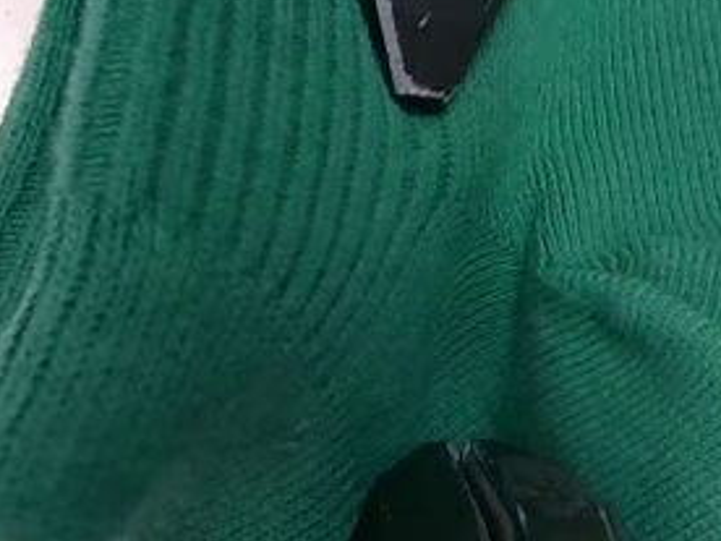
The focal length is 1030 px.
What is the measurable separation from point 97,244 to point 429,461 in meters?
0.03

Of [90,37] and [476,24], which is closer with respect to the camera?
[90,37]

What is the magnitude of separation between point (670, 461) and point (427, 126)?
3.8cm

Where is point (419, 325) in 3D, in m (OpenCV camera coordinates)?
(0.005, 0.005, 0.095)

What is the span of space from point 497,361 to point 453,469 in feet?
0.07

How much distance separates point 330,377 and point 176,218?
0.02 m

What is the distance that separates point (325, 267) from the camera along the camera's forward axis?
3.39 inches

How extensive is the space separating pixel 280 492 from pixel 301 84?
0.106 ft

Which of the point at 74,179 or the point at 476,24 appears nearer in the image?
the point at 74,179

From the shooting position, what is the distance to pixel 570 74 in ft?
0.36

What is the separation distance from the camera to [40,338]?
64 mm

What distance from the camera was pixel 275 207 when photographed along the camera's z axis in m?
0.08

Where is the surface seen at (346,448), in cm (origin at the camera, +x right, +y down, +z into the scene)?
(-0.1, 1.5, 8.7)

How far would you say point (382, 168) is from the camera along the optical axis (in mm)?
92

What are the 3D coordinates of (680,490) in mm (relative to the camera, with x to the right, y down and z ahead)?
(27, 19, 87)

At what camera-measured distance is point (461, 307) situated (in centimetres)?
9.8

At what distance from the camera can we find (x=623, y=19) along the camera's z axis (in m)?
0.11

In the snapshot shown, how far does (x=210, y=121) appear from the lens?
2.91 inches

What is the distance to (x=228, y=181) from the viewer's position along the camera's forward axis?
75mm
